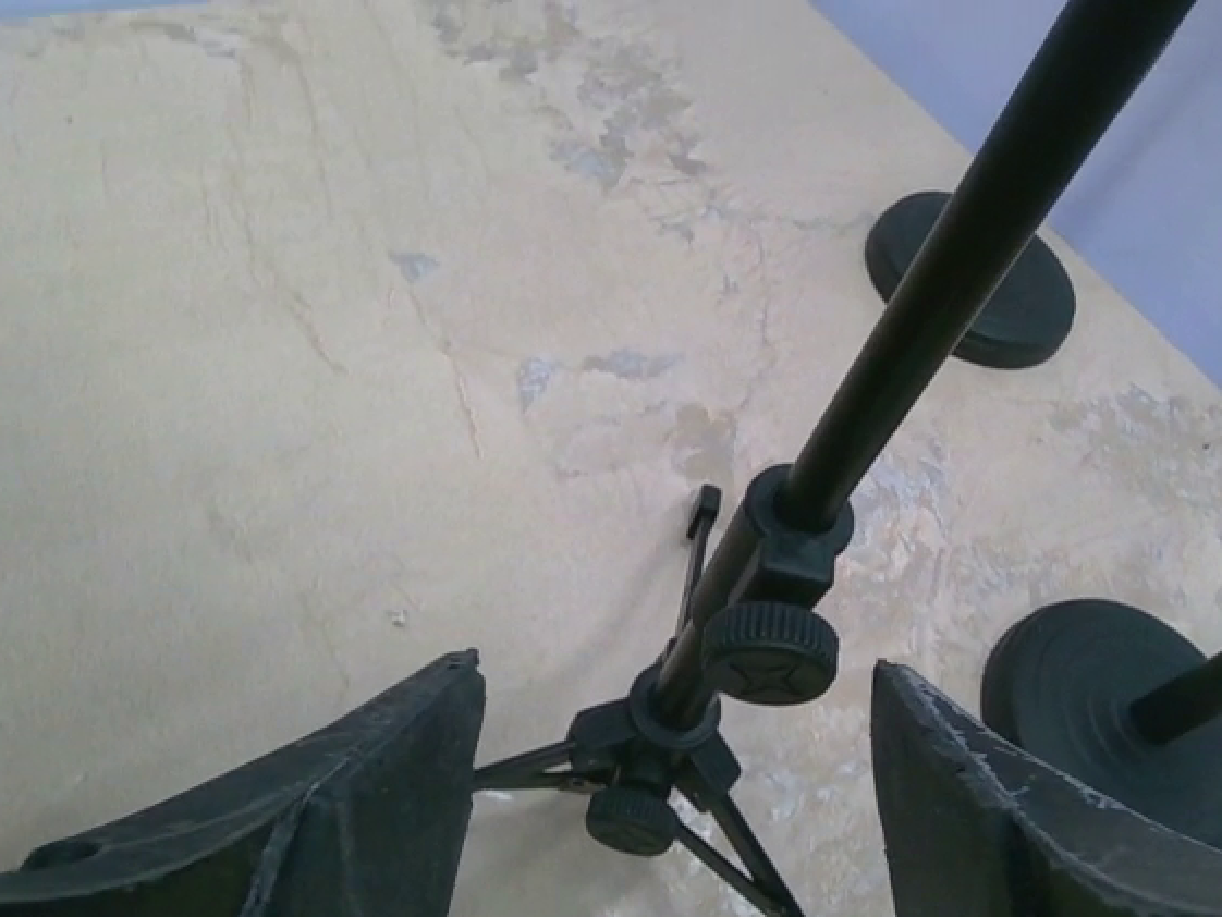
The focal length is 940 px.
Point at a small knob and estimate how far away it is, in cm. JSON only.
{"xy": [772, 643], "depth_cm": 14.4}
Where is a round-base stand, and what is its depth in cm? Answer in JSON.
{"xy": [1088, 654], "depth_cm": 34.5}
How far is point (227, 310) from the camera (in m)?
0.331
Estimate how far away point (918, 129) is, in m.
0.540
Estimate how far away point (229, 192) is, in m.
0.361
